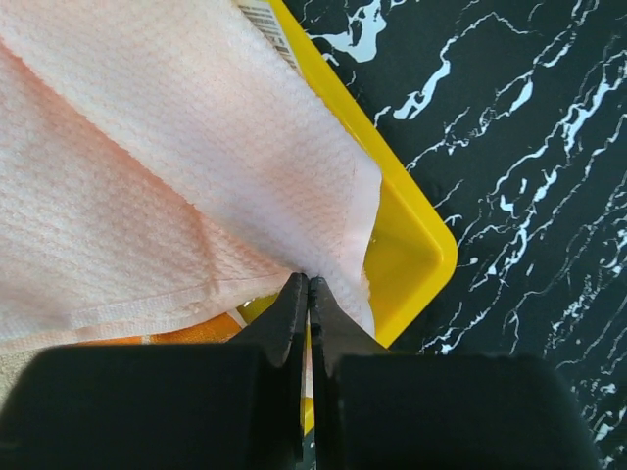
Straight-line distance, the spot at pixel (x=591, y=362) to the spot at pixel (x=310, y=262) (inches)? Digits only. 13.6
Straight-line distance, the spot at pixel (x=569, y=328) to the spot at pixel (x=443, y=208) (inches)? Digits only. 7.3
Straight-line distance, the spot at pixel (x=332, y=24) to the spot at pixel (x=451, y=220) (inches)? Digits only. 5.8
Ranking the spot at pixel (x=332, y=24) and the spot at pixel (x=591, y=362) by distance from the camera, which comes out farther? spot at pixel (x=591, y=362)
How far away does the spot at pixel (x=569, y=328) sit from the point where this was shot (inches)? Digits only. 13.2
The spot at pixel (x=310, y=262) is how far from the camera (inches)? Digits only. 6.0
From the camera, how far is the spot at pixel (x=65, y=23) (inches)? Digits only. 4.8
